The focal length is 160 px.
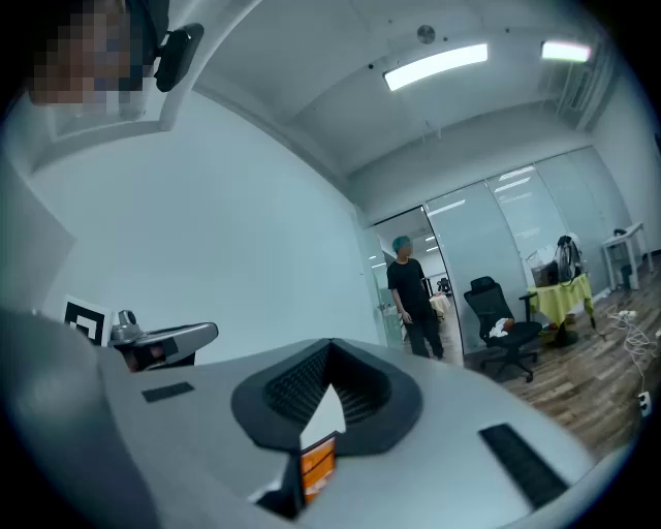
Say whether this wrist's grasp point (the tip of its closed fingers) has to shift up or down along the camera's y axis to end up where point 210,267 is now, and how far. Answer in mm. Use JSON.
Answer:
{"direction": "up", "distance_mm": 37}

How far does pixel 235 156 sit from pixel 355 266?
1.372 m

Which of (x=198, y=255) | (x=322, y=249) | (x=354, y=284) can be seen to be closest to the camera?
(x=198, y=255)

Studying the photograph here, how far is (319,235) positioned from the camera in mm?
1217

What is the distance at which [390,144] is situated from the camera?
2.051m

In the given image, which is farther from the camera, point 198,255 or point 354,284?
point 354,284

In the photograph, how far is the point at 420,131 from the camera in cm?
180.2

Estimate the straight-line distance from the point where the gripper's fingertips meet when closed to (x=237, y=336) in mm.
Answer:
586

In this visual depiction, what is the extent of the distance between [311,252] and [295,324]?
0.496 meters

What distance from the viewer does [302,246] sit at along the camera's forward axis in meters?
1.001

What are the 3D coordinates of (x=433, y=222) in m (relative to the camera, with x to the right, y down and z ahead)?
(1.465, -0.584, 1.998)

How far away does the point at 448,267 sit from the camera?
183.7 cm

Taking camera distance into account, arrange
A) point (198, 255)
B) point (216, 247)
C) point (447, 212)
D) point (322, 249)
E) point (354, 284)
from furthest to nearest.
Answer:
point (447, 212)
point (354, 284)
point (322, 249)
point (216, 247)
point (198, 255)

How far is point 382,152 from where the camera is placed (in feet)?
7.164

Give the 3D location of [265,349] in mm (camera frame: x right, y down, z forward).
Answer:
(-283, 370, 584)

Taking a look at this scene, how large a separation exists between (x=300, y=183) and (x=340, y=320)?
114.4 centimetres

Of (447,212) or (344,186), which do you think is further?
(344,186)

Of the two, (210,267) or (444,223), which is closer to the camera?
(210,267)

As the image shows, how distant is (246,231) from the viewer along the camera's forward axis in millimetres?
686

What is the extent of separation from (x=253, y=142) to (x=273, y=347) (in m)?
1.288

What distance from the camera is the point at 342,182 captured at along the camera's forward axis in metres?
2.582

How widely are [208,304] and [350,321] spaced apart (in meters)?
1.004

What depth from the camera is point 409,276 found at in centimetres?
191.9

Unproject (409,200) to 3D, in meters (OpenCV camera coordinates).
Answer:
(1.194, -0.959, 2.177)

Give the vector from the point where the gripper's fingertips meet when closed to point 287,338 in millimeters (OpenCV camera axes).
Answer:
(-209, 313, 590)

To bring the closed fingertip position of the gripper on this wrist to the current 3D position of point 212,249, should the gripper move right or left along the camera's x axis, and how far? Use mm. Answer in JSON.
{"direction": "left", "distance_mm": 472}

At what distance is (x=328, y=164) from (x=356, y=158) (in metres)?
0.494
